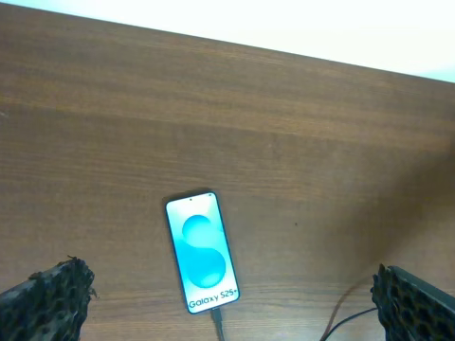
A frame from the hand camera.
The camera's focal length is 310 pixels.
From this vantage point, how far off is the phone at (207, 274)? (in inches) 17.0 inches
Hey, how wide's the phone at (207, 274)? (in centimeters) 7.4 centimeters
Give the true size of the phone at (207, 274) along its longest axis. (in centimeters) 15.9 centimeters
